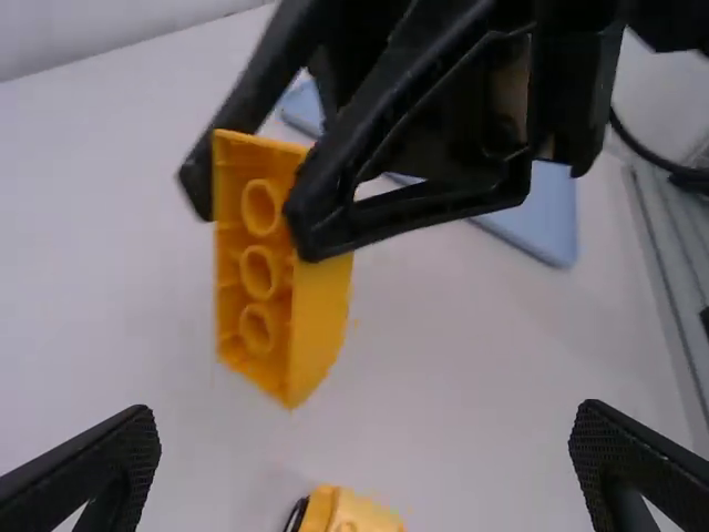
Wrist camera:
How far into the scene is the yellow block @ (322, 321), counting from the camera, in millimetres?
roughly 95 mm
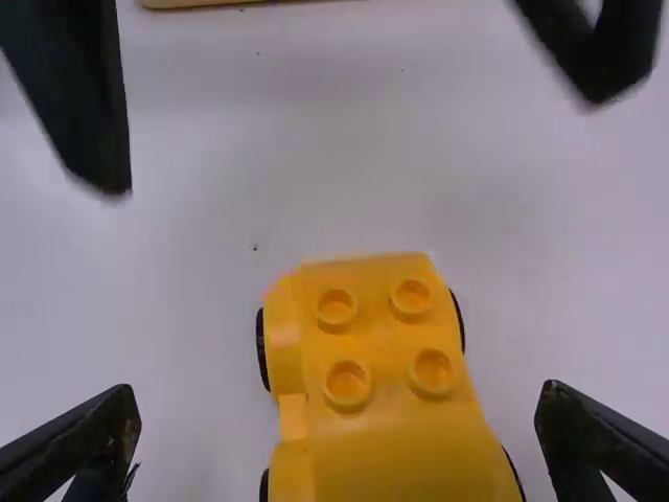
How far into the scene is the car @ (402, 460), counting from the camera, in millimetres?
roughly 73 mm
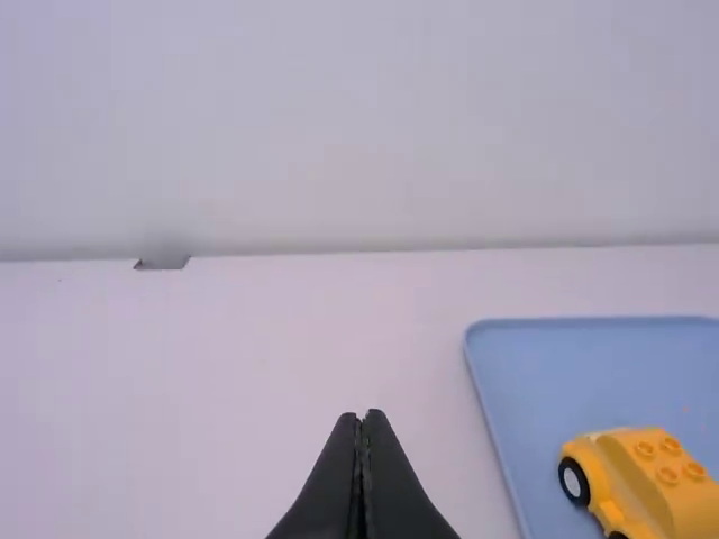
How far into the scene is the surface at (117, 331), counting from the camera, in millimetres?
roughly 440 mm
